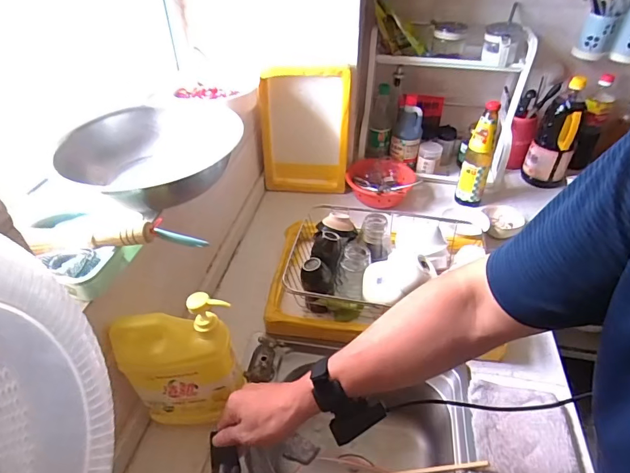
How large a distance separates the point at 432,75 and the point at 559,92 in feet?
1.130

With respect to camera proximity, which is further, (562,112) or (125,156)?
(562,112)

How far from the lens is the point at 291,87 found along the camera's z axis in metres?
1.050

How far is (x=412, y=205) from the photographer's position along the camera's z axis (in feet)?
3.881

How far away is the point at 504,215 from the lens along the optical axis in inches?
42.73

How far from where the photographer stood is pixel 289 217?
1213mm

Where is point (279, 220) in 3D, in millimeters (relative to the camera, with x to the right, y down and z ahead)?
(-98, -44, 1176)

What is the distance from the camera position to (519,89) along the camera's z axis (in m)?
1.137

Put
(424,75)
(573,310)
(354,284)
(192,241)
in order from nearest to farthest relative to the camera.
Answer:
(573,310)
(192,241)
(354,284)
(424,75)

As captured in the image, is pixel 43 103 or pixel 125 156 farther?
pixel 43 103

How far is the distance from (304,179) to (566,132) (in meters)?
0.717

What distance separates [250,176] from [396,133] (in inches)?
16.94

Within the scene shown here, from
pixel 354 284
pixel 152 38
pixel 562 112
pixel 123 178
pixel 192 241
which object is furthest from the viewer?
pixel 562 112

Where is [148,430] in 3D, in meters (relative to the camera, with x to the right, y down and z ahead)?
(-0.272, 0.317, 0.687)

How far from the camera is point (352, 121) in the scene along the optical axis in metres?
1.107

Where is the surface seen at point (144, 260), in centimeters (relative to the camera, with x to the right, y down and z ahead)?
(-32.2, 4.5, 79.6)

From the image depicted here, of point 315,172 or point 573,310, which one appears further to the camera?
point 315,172

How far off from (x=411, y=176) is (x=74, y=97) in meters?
0.914

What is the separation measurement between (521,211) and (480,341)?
781 mm

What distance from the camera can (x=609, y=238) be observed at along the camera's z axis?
0.275 meters

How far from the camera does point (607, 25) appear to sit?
1.044 meters

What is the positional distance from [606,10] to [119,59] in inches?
47.14

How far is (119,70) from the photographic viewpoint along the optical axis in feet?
3.428
